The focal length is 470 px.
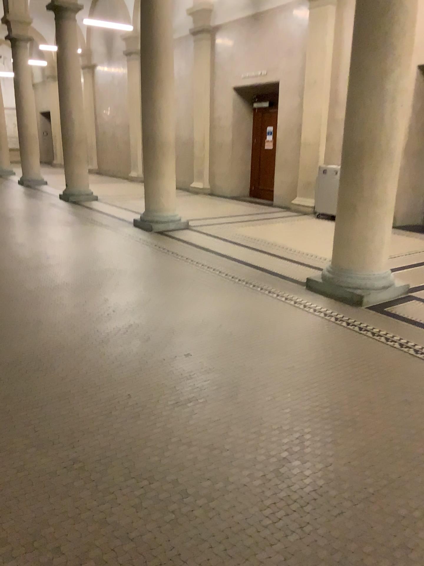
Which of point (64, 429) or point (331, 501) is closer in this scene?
point (331, 501)

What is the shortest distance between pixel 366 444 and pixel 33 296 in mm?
3214

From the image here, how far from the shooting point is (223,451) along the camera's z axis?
2.30 m

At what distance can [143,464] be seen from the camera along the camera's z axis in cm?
219

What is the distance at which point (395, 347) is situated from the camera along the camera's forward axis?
3.47 meters

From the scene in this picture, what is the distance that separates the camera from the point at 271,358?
3.28 meters

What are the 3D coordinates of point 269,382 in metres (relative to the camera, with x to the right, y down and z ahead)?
(0.37, 0.66, 2.95)

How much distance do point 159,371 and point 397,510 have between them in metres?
1.61

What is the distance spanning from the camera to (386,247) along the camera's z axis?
4543 mm

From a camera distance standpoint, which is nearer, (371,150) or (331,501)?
(331,501)

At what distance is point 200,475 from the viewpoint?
2127mm

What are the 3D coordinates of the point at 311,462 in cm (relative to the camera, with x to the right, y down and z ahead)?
(48, 88, 224)

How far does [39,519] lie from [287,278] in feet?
11.8

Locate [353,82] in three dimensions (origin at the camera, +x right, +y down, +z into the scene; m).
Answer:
(1.25, -1.71, 4.12)

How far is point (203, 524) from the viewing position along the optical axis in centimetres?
186

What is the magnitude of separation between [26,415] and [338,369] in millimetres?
1944

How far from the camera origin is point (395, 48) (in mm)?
3984

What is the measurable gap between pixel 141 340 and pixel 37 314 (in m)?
1.06

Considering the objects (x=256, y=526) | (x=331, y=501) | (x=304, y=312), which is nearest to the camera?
(x=256, y=526)

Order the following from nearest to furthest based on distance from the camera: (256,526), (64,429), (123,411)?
(256,526) < (64,429) < (123,411)

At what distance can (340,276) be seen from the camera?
14.8 feet

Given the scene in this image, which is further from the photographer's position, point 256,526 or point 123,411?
point 123,411

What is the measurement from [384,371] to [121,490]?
6.24ft
